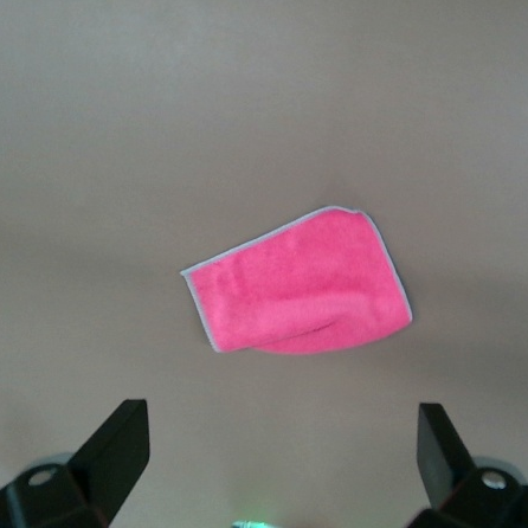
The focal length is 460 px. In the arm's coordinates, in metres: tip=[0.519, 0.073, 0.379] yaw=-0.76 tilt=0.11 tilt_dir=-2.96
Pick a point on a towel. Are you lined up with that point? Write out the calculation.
Towel: pixel (313, 285)
Spot straight below the gripper: (325, 232)
Offset right in the image ≈ -0.016 m
Offset up in the image ≈ -0.065 m
Image right, in the arm's axes = (cos(yaw), sin(yaw)) = (cos(-0.76), sin(-0.76)) = (0.725, -0.689)
Image up, in the arm's axes = (-sin(yaw), cos(yaw)) = (0.689, 0.725)
Move = offset right * image right + offset up * image up = -0.016 * (0.725, -0.689) + (-0.065) * (0.689, 0.725) = (-0.056, -0.036) m
New position = tip + move = (0.519, 0.073) + (-0.056, -0.036) = (0.463, 0.037) m
Length of the move = sqrt((-0.056)^2 + (-0.036)^2) = 0.067 m
Lined up (within 0.02 m)? 0.067 >= 0.02, so no
